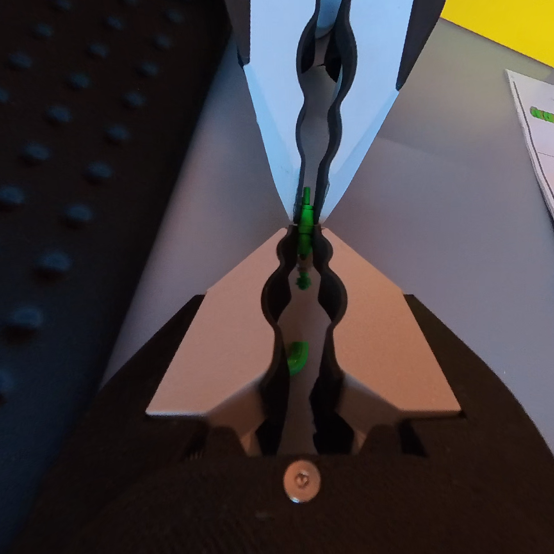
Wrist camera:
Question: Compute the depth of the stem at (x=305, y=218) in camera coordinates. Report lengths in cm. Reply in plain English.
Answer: Depth: 14.1 centimeters.

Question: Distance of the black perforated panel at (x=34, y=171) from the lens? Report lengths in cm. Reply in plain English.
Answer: 13.4 centimeters.

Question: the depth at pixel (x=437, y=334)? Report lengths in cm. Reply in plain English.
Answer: Roughly 7.9 centimeters from the viewpoint.

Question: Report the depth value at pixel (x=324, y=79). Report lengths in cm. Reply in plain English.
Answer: Approximately 21.5 centimeters.

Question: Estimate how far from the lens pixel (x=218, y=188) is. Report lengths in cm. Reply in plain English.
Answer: Maybe 17.3 centimeters.

